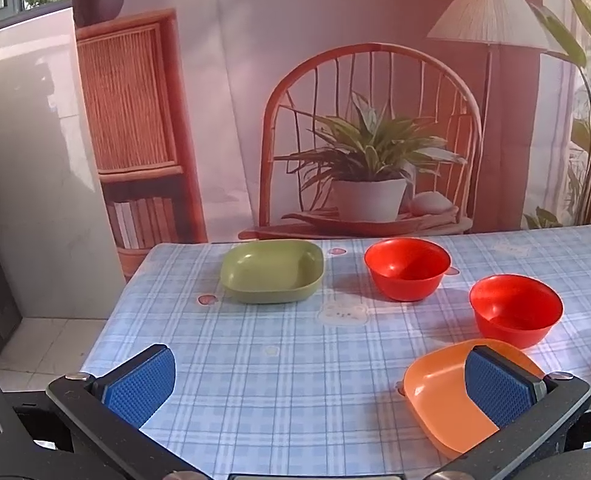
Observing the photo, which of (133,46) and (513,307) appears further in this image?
(133,46)

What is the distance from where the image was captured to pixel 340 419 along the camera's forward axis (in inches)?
17.27

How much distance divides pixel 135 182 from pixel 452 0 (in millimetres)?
686

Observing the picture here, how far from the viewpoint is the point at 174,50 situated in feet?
2.426

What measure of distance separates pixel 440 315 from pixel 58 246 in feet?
4.120

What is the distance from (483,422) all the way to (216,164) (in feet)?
2.116

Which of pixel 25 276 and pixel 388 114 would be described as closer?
pixel 388 114

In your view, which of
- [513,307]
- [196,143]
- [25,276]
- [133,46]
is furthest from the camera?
[25,276]

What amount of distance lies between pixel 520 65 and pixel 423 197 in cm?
33.1

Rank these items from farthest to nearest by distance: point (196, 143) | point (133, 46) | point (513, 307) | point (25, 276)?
point (25, 276) > point (196, 143) > point (133, 46) > point (513, 307)

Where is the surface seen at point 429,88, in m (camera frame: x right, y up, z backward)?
(0.240, 0.275, -0.768)

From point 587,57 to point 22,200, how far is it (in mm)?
1600

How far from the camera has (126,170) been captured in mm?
848

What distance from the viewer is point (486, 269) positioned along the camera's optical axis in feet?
2.181

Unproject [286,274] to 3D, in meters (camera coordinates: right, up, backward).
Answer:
(-0.015, -0.052, -0.695)

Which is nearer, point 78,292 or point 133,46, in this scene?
point 133,46

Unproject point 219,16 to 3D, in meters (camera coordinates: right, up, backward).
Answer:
(-0.135, 0.388, -0.714)

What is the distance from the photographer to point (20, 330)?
143.7cm

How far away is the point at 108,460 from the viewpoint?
67mm

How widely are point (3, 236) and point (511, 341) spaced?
60.97 inches

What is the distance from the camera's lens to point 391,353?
0.519 meters

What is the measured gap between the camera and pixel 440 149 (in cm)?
82.5

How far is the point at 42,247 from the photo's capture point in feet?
4.493
